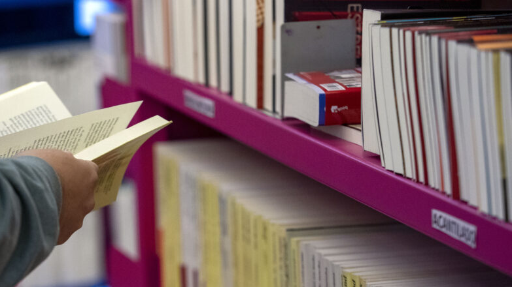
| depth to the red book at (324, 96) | 1.67 m |
